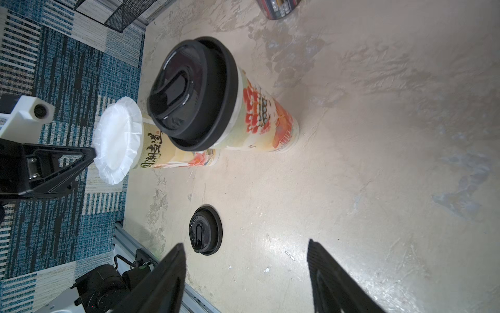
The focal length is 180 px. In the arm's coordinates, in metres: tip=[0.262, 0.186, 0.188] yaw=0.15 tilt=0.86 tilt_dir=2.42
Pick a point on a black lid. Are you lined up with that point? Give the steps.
Black lid: at (191, 100)
Going straight down, the gripper lands at: (327, 214)
Error right in the picture: about -0.044 m
Error up in the picture: about 0.092 m
Picture right, in the arm's axes = (cos(yaw), sin(yaw)) = (cos(0.15), sin(0.15)) = (0.989, 0.149)
Picture up, in the arm's axes = (-sin(yaw), cos(yaw)) = (-0.149, 0.989)
Move = error right * picture right + error up * picture up = -0.044 * (0.989, 0.149) + 0.092 * (-0.149, 0.989) = (-0.057, 0.084) m
New position = tip + move = (0.262, 0.186) + (-0.057, 0.084) = (0.205, 0.270) m
Distance to move = sqrt((-0.057)^2 + 0.084^2) = 0.102 m
Lined up (within 0.02 m)? 0.102 >= 0.02, so no
